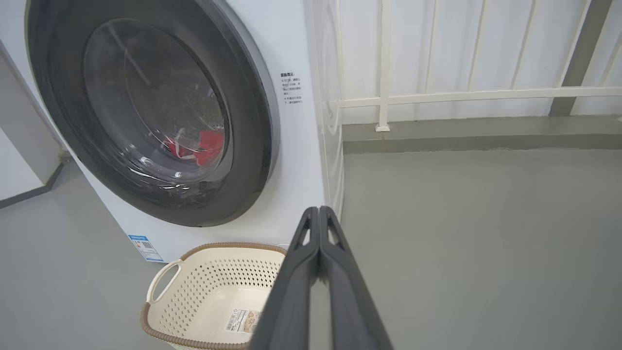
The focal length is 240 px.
How much extra depth does the white railing at column 476, row 94 have over the spot at column 429, row 219?
(A) 0.193 meters (B) 0.359 meters
(B)

The spot at column 153, row 25 closer than the spot at column 495, row 122?
(A) Yes (B) No
(A)

Am I right that the spot at column 62, row 312 is closer to the camera than the spot at column 535, row 202, or not?
(A) Yes (B) No
(A)

As seen in the photo, which lies farther from the camera: the spot at column 381, row 231 or the spot at column 63, row 229?
(A) the spot at column 381, row 231 (B) the spot at column 63, row 229
(B)

